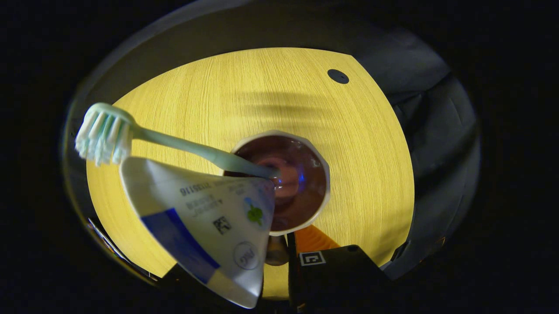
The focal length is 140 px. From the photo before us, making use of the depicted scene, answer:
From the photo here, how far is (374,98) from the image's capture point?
0.26 metres

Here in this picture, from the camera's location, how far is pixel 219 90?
22.9 cm

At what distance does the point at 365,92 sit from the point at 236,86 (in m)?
0.30

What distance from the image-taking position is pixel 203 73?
232 millimetres

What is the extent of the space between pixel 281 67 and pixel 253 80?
0.08 m

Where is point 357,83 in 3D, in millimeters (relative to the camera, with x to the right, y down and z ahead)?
(200, -223, 260)

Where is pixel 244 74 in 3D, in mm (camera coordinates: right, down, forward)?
(-71, -208, 238)

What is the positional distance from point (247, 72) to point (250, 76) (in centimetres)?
1.9

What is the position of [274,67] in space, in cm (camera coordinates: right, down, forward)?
(-0.8, -23.2, 24.5)

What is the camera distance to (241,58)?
24.1cm

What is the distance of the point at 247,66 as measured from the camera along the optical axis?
24.1 centimetres

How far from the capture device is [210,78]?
23.1 centimetres

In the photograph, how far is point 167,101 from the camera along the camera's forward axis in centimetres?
21.8

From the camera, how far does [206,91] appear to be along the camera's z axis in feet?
0.74

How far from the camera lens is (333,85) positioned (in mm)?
252
